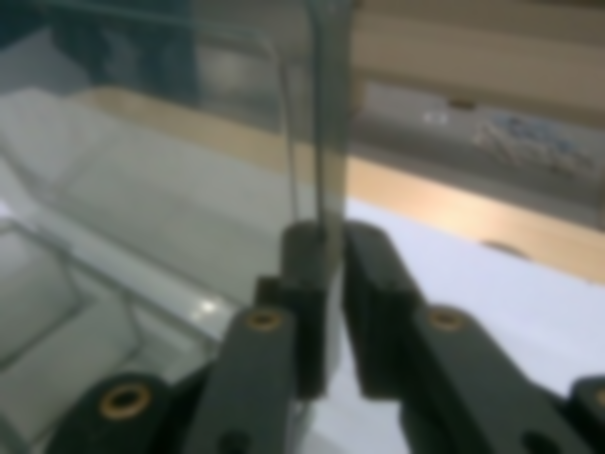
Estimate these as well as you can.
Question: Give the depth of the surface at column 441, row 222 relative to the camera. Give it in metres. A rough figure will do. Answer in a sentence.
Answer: The camera sees the surface at column 441, row 222 at a depth of 0.33 m.

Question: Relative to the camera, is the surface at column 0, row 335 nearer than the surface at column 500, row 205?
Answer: Yes

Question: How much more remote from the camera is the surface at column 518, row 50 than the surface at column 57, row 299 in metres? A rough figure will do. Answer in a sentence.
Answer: With the surface at column 57, row 299 set to zero depth, the surface at column 518, row 50 sits at 1.08 m.

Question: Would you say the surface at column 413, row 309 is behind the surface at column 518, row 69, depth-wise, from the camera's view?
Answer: No

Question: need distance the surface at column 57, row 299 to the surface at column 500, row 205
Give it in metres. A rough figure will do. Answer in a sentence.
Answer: In the real scene, the surface at column 57, row 299 and the surface at column 500, row 205 are separated by 0.34 m, point to point.

